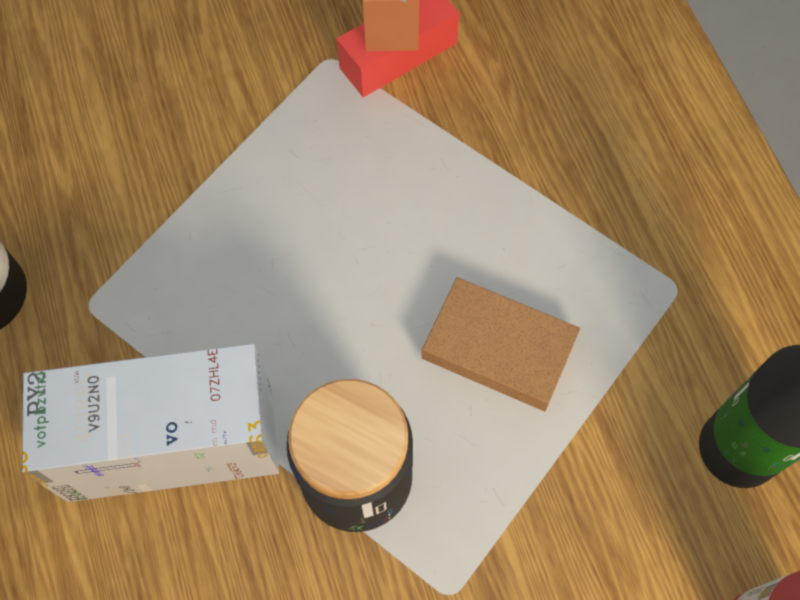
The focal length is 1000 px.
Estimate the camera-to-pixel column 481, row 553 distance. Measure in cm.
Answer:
70.9
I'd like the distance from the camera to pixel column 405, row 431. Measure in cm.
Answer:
62.5
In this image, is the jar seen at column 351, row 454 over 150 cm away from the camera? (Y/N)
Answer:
N
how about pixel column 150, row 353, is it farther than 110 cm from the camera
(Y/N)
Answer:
N
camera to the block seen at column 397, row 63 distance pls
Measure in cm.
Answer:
84.9
